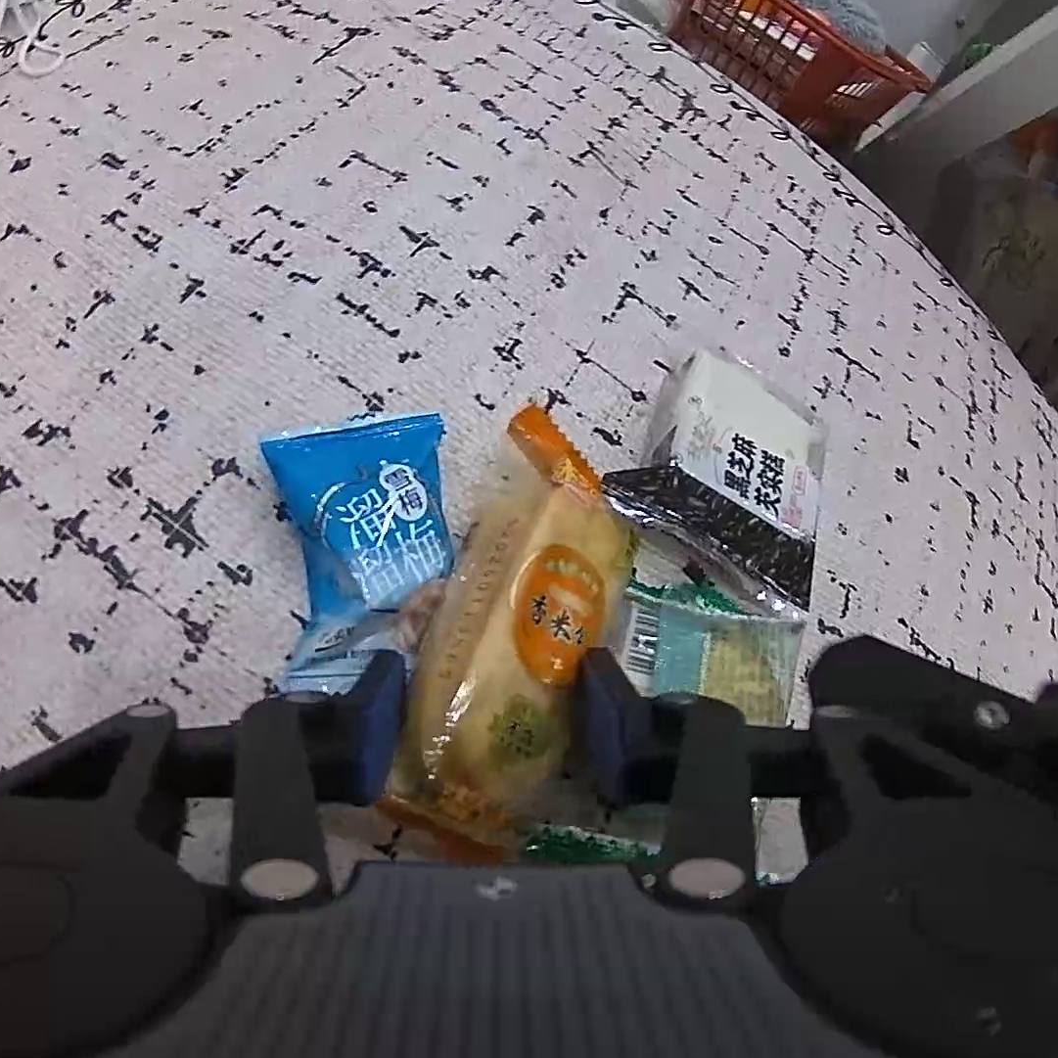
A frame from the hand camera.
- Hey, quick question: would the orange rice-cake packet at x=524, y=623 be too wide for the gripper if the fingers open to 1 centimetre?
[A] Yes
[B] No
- [A]
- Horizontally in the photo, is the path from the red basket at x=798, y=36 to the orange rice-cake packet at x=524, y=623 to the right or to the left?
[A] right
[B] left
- [B]
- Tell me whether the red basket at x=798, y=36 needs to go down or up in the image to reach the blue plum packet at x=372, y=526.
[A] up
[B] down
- [B]
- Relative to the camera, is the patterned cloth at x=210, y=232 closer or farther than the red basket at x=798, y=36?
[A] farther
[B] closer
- [B]
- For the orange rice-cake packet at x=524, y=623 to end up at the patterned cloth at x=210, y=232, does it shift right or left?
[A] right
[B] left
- [B]
